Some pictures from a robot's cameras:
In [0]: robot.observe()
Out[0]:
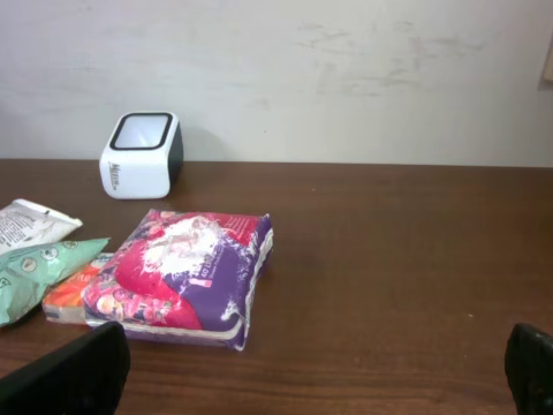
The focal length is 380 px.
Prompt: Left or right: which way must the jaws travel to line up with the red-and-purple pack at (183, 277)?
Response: My answer: left.

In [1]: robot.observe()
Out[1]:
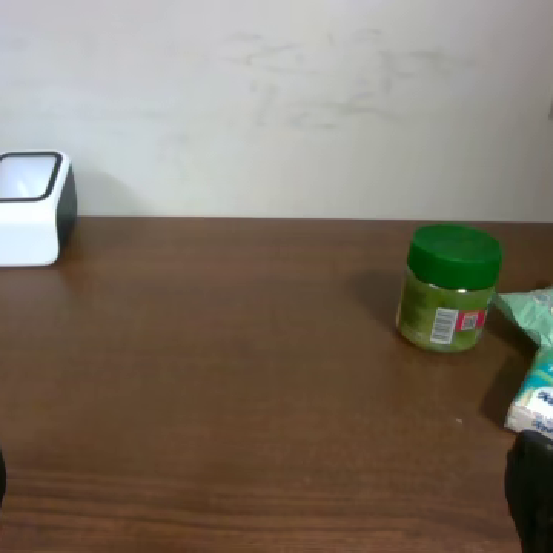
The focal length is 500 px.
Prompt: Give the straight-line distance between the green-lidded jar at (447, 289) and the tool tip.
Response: approx 30.3 centimetres

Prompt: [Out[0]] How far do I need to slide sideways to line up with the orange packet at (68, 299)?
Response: Estimate: 20.4 centimetres left.

